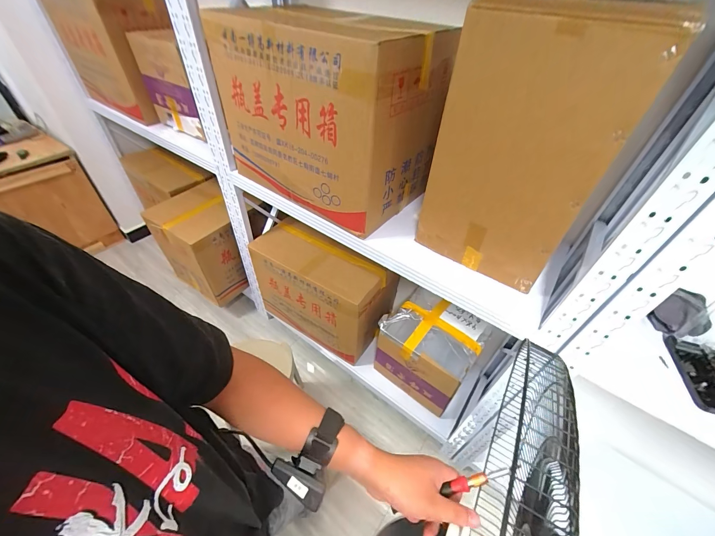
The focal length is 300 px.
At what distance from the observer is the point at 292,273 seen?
1.215m

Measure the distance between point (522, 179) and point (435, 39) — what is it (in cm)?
41.8

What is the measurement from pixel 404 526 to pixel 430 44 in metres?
1.539

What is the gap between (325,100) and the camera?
2.179ft

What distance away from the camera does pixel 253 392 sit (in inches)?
14.08

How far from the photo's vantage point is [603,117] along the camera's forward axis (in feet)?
1.608

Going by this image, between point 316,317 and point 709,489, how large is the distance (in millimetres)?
1669

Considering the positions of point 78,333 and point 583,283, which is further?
point 583,283

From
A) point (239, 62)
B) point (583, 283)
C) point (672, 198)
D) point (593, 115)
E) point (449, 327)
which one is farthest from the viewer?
point (449, 327)

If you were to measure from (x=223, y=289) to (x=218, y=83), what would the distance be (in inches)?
39.38

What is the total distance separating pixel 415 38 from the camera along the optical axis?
678 millimetres

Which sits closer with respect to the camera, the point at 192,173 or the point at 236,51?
the point at 236,51

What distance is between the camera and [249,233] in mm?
1297

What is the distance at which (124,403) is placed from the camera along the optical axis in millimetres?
215

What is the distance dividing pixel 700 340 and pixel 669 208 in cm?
44.9

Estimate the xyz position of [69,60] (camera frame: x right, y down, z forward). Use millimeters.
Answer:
(-1411, -1015, 1474)

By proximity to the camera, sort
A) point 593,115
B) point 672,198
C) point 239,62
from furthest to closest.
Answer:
point 239,62
point 593,115
point 672,198

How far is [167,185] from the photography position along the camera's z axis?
1621 mm

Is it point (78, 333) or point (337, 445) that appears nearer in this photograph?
point (78, 333)

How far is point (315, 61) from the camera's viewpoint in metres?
0.632

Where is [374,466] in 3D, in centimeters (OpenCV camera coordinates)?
(2.0, 23.2, 35.2)

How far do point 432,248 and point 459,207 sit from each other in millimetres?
157

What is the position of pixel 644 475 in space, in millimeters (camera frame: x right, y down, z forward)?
(1235, 893, 1295)
